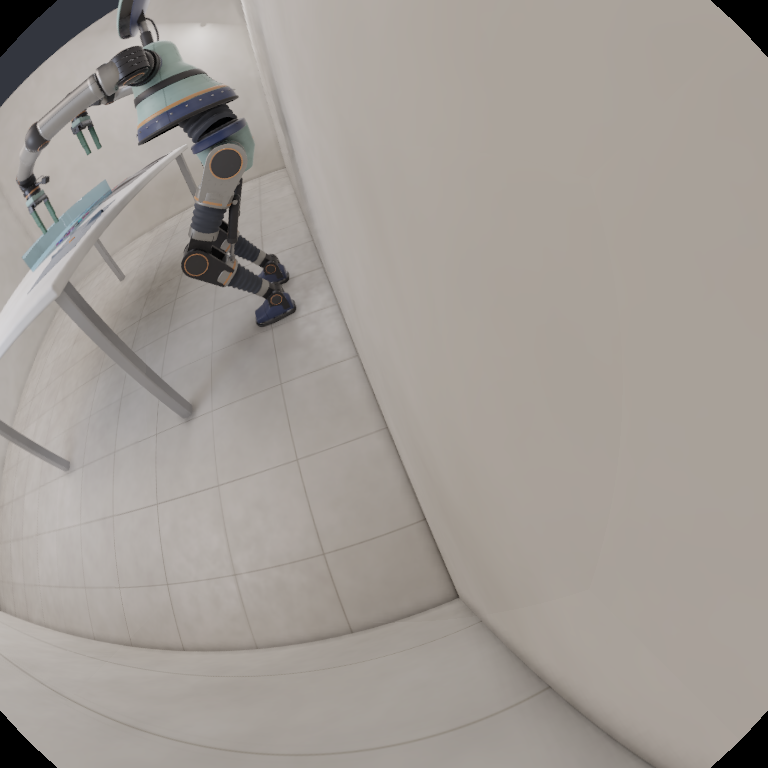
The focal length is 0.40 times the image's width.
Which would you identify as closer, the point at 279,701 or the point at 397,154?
the point at 397,154

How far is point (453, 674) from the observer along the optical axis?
0.747 ft

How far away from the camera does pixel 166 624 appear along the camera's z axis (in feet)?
1.961

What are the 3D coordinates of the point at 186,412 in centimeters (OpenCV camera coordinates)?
(-75.4, 10.9, 98.7)

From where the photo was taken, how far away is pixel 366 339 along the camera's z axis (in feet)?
1.958

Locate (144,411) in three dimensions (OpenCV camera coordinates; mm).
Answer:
(-1067, 123, 1057)

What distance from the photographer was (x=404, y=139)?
0.103 m

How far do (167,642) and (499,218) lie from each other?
4.208ft

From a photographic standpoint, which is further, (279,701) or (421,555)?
(421,555)

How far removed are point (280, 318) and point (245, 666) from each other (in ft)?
3.971

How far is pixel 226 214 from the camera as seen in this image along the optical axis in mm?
2031

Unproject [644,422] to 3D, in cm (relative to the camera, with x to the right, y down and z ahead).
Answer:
(5.7, 0.8, 4.9)

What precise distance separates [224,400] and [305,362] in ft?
1.140

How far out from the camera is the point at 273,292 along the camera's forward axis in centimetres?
111.1

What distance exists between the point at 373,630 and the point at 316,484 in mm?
447

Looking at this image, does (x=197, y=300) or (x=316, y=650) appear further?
(x=197, y=300)

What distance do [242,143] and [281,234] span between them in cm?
98.1

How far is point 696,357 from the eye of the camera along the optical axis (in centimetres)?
3.2

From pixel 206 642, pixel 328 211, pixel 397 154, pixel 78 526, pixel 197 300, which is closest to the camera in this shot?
pixel 397 154

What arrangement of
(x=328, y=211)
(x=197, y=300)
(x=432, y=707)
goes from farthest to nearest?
(x=197, y=300) → (x=328, y=211) → (x=432, y=707)

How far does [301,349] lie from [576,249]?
1.130m

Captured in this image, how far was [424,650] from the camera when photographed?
343mm

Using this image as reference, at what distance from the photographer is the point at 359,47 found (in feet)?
0.277
